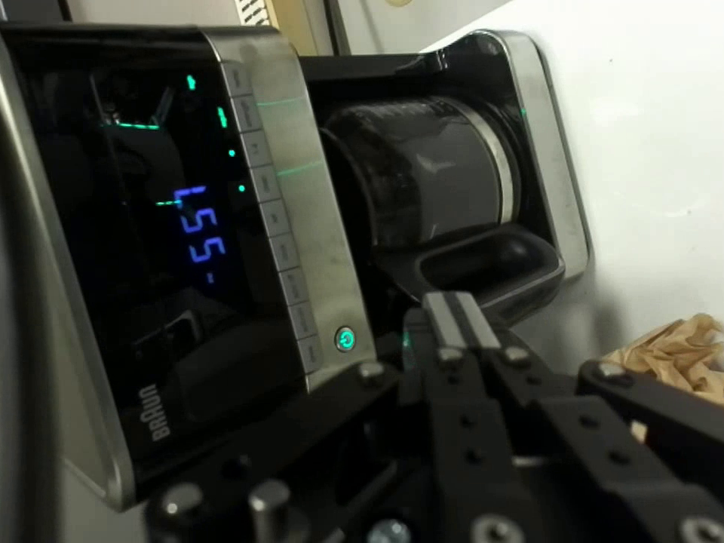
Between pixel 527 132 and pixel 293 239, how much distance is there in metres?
0.206

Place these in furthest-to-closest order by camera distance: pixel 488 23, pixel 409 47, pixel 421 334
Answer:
pixel 409 47
pixel 488 23
pixel 421 334

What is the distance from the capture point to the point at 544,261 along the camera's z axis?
1.160 feet

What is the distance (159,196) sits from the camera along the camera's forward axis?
0.726 ft

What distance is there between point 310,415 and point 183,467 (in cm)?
13.2

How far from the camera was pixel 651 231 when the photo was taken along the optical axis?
0.383 meters

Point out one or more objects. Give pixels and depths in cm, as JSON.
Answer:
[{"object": "round button", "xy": [346, 340], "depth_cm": 26.8}]

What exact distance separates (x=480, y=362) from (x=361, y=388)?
3.5 centimetres

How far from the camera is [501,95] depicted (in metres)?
0.390

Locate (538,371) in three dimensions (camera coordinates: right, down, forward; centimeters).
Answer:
(4.0, 2.3, 12.6)

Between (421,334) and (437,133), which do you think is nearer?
(421,334)

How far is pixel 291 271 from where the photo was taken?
253 mm

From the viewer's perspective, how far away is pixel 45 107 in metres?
0.198

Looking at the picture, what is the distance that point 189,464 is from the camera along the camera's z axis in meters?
0.214

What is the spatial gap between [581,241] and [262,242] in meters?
0.253

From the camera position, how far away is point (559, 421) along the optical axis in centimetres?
10.0

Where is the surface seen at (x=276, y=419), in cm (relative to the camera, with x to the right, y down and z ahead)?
(-1.6, 2.8, 10.3)

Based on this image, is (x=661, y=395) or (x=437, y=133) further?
(x=437, y=133)
